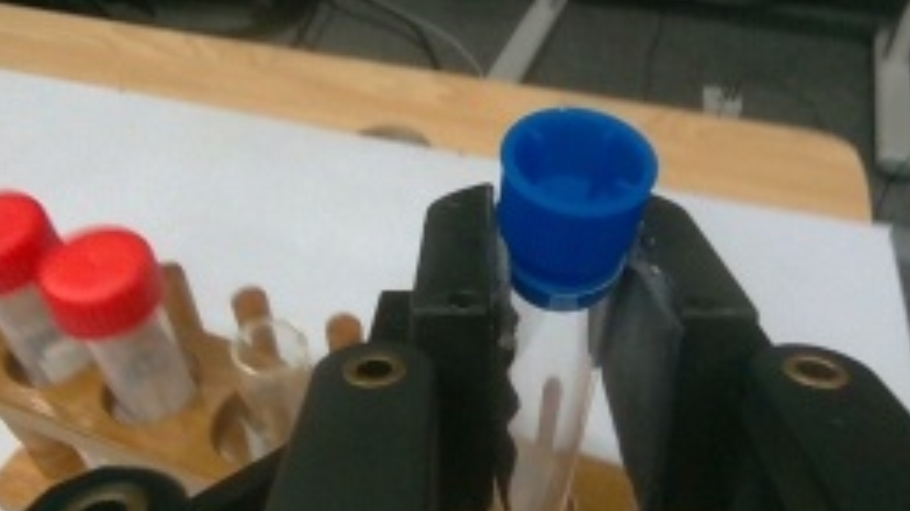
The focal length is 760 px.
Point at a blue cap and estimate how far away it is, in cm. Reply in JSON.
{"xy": [575, 155], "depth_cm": 8.5}
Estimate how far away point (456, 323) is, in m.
0.074
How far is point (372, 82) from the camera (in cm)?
46.6
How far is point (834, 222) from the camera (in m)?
0.340
